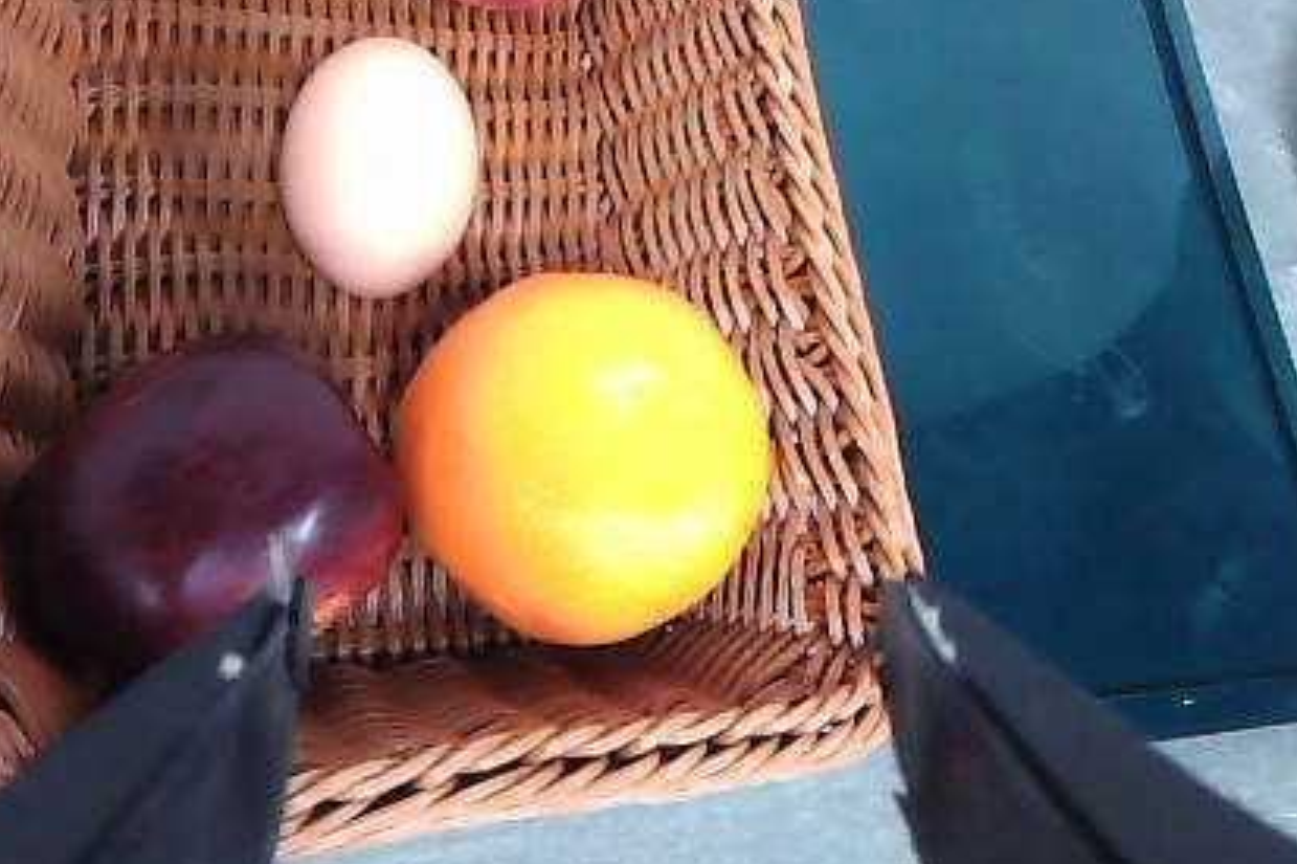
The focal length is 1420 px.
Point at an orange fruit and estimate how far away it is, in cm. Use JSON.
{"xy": [579, 435], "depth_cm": 27.6}
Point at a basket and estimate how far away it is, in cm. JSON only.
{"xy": [98, 61], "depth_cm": 33.4}
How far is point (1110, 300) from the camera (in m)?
0.430
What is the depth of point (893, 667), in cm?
11.9
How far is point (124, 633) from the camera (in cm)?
24.8
